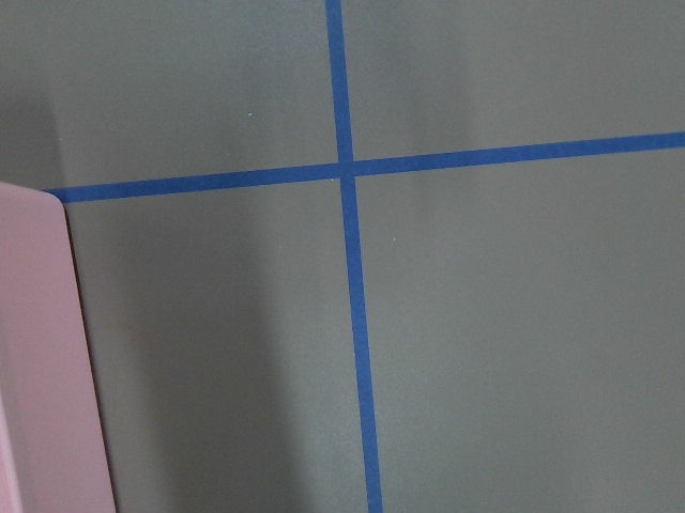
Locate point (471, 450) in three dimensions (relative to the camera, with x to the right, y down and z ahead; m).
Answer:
(0.088, 0.135, 0.341)

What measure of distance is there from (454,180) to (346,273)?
0.094 metres

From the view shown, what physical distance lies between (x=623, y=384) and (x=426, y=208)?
7.14 inches

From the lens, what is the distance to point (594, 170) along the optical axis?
1.068 ft

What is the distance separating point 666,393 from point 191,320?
328mm

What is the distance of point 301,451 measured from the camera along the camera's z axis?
340 mm

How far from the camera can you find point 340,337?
33.4cm

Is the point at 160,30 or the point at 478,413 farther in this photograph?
the point at 478,413

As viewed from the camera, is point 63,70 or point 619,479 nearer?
point 63,70

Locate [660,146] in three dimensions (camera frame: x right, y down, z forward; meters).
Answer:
(0.209, -0.071, 0.325)

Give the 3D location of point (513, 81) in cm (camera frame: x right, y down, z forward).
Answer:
(11.0, -11.2, 32.0)

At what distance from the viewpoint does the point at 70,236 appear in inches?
12.85

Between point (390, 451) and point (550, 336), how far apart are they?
0.135m

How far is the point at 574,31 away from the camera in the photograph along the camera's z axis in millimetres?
318

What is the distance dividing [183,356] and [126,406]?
0.172ft

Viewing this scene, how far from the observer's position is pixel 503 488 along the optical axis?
0.344 m

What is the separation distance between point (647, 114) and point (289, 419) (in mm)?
312

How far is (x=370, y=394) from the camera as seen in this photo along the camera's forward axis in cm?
33.7

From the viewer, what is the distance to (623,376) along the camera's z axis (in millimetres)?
337

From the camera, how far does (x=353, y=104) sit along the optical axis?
32.1 centimetres
